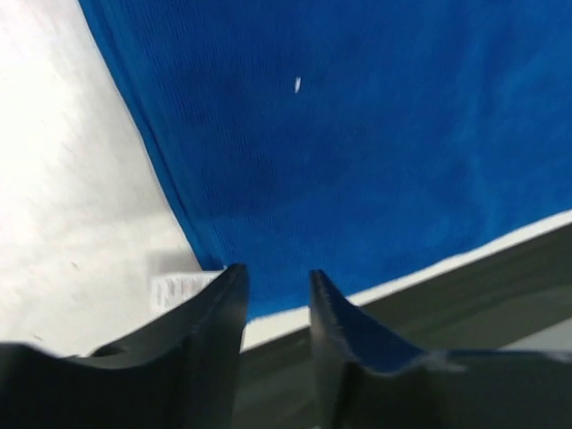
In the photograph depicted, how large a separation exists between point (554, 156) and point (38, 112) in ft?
0.81

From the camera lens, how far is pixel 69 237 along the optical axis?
166 mm

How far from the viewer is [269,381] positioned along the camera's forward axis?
0.27 metres

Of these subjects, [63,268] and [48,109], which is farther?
[63,268]

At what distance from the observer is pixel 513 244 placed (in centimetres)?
26.4

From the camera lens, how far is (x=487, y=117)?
18.9 cm

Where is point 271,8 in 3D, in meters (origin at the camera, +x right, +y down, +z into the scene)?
(-0.005, -0.067, 0.134)

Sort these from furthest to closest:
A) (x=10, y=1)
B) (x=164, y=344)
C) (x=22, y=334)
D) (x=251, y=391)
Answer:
(x=251, y=391) > (x=22, y=334) > (x=10, y=1) > (x=164, y=344)

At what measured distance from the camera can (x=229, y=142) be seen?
15.7cm

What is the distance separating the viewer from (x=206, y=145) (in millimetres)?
155

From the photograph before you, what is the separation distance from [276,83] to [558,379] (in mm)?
136

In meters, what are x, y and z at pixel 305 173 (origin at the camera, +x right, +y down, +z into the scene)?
(0.008, -0.018, 0.175)

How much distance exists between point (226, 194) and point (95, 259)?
64 millimetres

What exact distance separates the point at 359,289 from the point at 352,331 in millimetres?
154

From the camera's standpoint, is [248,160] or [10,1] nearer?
[10,1]

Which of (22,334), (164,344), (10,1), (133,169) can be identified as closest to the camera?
(164,344)

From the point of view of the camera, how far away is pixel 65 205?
15.8 centimetres

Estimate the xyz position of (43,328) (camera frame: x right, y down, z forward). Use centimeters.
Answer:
(-11.3, 5.3, 18.8)

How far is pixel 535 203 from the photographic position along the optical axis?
0.24 metres

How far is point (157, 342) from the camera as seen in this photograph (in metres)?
0.08

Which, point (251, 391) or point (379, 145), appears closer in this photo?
point (379, 145)

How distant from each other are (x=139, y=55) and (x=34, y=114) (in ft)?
0.14

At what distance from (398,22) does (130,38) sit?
0.09 m
